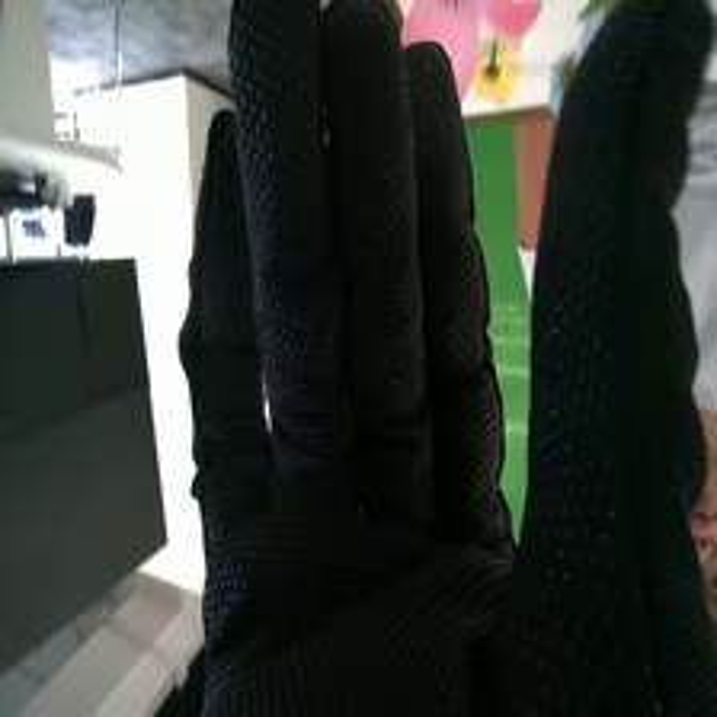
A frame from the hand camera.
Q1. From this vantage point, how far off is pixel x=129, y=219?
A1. 102in

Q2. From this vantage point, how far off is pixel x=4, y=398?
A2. 22in

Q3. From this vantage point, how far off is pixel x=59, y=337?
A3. 24in

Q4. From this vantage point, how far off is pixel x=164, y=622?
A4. 102in

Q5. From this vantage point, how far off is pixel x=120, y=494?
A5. 27in

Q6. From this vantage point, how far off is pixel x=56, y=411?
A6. 24in

